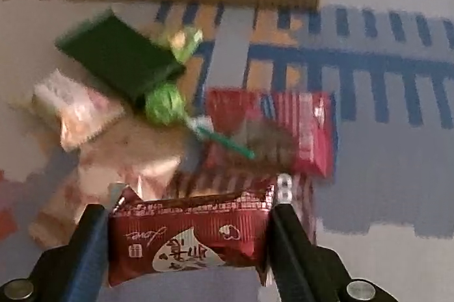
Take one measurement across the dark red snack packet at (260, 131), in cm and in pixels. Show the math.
Physical span ≈ 7.0 cm
Endpoints: (214, 130), (334, 135)
Span in the image = √((334 - 214)² + (135 - 130)²) = 120 px
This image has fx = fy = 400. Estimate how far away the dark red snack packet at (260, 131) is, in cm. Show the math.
Depth = focal length · physical span / span in the image = 400 · 7.0 / 120 = 23.3 cm
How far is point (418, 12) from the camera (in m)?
0.29
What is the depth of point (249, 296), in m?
0.18
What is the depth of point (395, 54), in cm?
26.7
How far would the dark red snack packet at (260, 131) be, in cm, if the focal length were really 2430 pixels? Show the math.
Depth = focal length · physical span / span in the image = 2430 · 7.0 / 120 = 141.8 cm
